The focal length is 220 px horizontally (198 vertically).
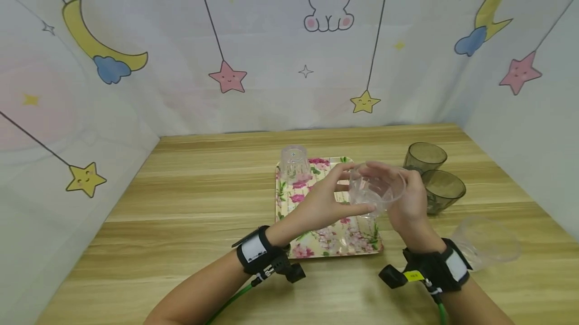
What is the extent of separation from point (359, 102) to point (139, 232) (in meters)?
0.698

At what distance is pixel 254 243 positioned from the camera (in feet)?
1.006

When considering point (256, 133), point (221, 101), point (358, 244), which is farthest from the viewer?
point (256, 133)

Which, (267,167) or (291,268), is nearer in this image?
(291,268)

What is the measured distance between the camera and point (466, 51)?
58.9 cm

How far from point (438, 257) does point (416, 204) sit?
0.260ft

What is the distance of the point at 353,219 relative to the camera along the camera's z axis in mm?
491

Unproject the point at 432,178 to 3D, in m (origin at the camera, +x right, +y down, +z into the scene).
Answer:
(0.317, 0.042, 0.506)

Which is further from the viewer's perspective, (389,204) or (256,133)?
(256,133)

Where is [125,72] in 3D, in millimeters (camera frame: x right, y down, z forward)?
(-448, -266, 591)

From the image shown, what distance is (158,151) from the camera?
27.31 inches

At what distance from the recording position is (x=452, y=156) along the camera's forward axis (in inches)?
24.40

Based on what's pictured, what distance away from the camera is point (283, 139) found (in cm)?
73.7

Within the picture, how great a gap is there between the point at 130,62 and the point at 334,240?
698 millimetres

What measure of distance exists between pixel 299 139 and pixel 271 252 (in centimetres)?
48.6

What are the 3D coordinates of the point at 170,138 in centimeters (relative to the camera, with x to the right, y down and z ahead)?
(-41.7, -8.8, 74.9)

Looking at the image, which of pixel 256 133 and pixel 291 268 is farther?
pixel 256 133

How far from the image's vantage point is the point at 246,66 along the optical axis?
601mm

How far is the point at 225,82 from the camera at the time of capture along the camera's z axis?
63.0 centimetres

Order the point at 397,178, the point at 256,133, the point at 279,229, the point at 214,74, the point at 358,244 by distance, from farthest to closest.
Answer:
the point at 256,133 > the point at 214,74 > the point at 358,244 > the point at 397,178 > the point at 279,229

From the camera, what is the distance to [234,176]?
597mm

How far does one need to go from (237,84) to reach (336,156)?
368 millimetres

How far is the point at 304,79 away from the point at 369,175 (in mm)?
394
